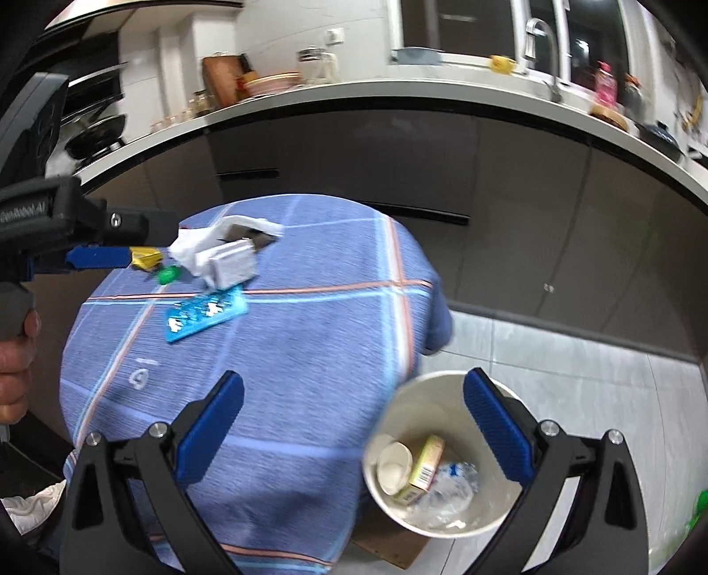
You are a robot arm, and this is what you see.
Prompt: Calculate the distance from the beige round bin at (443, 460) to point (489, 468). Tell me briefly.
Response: About 8 centimetres, straight-line.

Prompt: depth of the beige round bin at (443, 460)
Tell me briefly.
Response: Close to 36 centimetres.

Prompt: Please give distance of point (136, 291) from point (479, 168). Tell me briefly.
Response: Somewhere around 82 centimetres.

